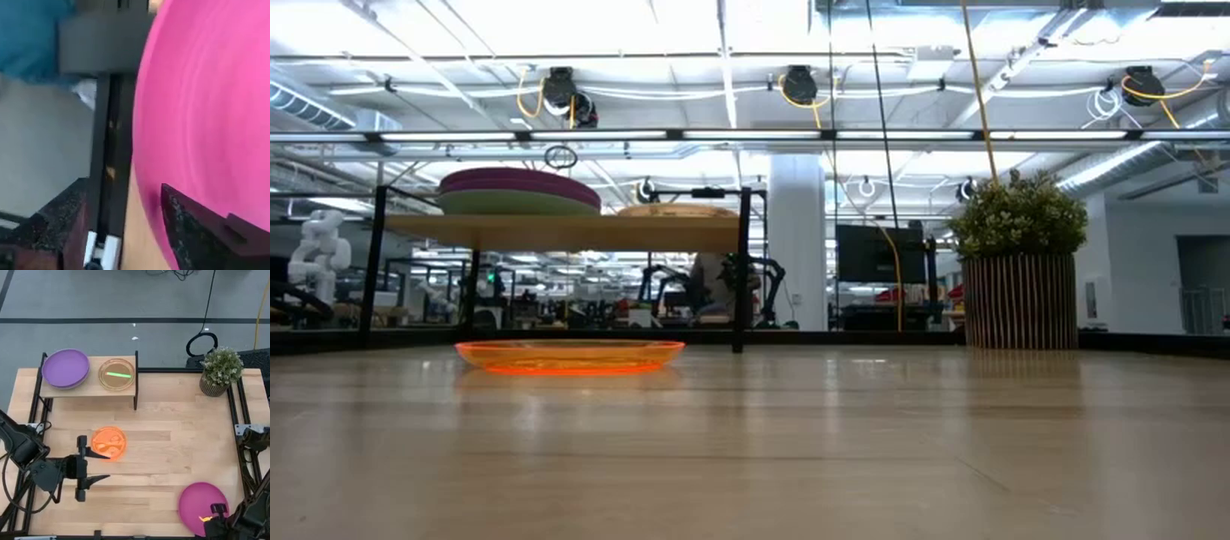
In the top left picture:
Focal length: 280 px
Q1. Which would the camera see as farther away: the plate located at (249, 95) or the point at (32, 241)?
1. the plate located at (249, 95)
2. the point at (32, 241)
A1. 1.

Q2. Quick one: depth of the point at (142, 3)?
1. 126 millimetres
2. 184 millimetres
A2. 1.

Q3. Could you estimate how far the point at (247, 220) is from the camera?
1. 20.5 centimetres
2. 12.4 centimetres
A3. 2.

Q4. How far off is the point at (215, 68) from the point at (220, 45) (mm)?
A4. 9 millimetres

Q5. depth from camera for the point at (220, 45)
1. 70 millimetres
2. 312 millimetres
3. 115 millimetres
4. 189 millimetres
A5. 3.

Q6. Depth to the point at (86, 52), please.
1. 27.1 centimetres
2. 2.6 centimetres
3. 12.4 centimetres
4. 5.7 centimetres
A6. 3.

